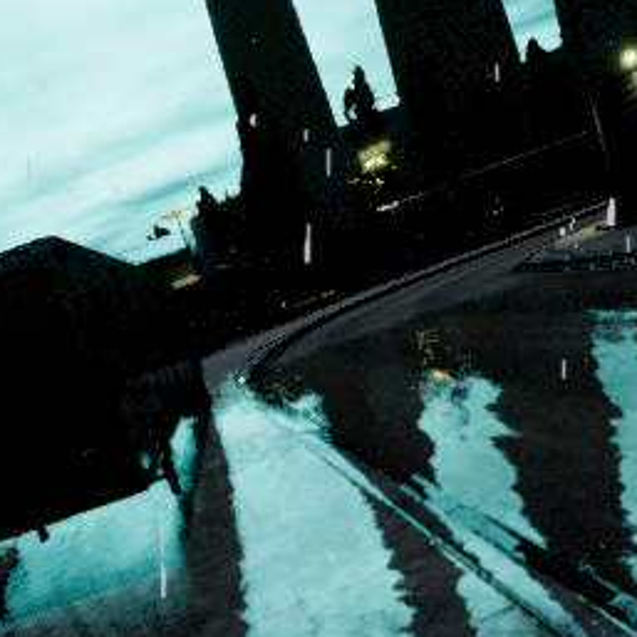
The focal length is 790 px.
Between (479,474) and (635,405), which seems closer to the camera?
(479,474)

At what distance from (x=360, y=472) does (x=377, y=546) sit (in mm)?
2615

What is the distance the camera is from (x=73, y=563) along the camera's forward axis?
9661 mm

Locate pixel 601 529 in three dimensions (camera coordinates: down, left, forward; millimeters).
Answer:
(1785, -2299, 6638)

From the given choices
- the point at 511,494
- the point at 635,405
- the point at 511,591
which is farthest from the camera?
the point at 635,405

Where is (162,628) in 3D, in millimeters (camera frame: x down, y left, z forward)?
(2765, 1382, 6577)

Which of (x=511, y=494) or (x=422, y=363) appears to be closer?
(x=511, y=494)

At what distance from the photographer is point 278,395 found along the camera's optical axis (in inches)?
827

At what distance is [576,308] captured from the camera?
1880cm

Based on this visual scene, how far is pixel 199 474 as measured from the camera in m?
12.7

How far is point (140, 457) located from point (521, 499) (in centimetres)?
402

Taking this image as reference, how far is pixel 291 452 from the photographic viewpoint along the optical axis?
39.9 ft

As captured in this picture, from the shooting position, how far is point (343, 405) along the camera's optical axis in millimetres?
16337

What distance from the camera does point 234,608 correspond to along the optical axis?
6.55 meters

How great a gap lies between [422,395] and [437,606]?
9245 mm

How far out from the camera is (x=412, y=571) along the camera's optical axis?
623 cm

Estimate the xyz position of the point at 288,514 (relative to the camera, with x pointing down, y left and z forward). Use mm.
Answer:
(2288, 353, 8872)

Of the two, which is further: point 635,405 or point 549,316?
point 549,316

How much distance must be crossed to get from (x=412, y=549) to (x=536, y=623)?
1.91 m

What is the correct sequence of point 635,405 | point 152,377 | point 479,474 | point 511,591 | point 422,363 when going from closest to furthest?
point 511,591, point 479,474, point 635,405, point 152,377, point 422,363

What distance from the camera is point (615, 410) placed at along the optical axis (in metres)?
9.92

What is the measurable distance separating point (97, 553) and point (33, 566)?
3.88 ft

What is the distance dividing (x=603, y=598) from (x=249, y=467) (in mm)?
7375
